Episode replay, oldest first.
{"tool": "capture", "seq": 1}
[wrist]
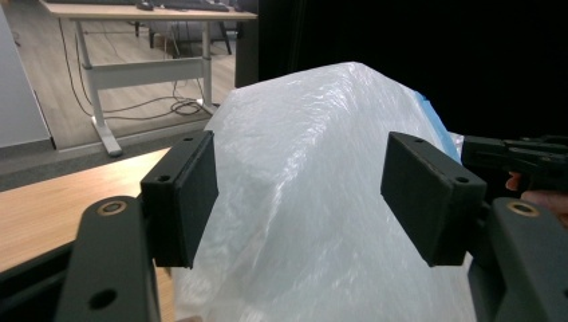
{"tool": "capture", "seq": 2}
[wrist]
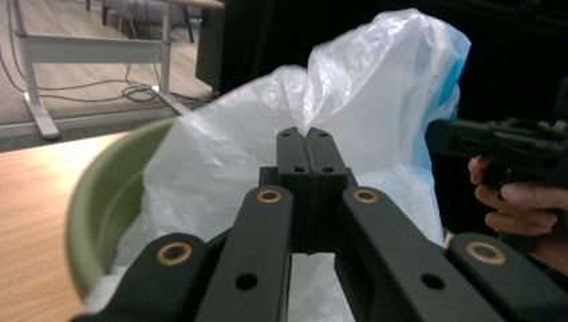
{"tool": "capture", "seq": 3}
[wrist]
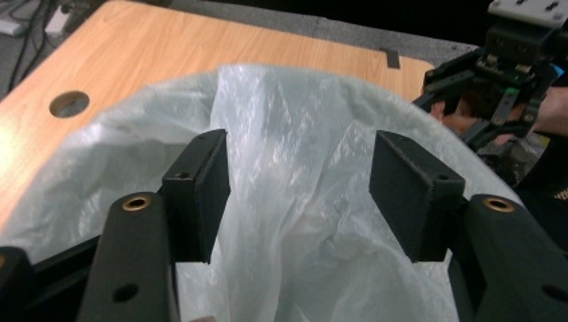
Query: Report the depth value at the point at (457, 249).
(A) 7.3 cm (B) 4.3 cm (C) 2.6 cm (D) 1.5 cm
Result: (A) 7.3 cm
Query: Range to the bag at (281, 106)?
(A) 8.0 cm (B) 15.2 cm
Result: (B) 15.2 cm
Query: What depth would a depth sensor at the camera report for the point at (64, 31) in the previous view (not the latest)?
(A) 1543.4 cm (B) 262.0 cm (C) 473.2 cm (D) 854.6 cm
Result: (B) 262.0 cm
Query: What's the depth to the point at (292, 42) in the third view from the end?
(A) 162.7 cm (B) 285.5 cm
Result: (A) 162.7 cm
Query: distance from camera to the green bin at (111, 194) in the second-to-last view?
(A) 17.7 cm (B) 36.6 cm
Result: (A) 17.7 cm
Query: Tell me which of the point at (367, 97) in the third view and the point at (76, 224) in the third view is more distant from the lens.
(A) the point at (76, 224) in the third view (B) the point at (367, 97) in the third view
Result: (B) the point at (367, 97) in the third view
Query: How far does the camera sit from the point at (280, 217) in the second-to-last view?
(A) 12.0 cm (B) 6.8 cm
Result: (B) 6.8 cm
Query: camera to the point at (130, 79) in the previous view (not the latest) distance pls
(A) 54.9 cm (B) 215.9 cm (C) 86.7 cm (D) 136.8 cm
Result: (B) 215.9 cm
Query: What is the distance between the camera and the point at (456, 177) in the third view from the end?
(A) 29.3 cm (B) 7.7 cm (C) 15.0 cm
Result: (B) 7.7 cm
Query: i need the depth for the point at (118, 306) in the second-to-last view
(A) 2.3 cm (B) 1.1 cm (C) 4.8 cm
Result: (C) 4.8 cm
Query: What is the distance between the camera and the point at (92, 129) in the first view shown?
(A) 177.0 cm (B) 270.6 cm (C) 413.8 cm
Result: (A) 177.0 cm
